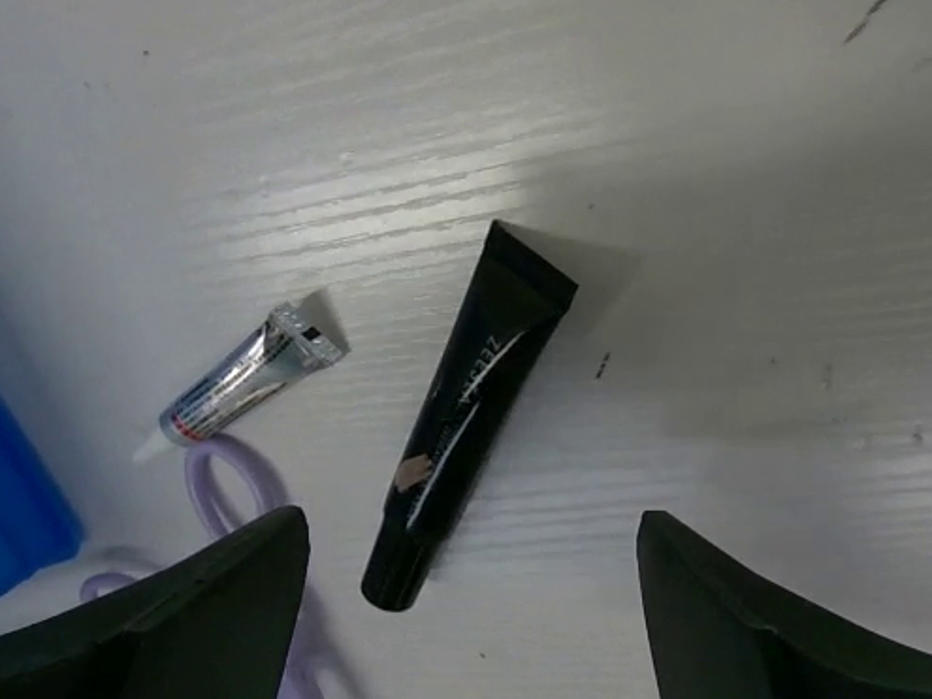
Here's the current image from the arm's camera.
(1) L/R offset to the small silvery tube at pixel 287,349 from the tips, in inches? Answer in JSON. Use signs: + is right.
Solution: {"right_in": -1.8}
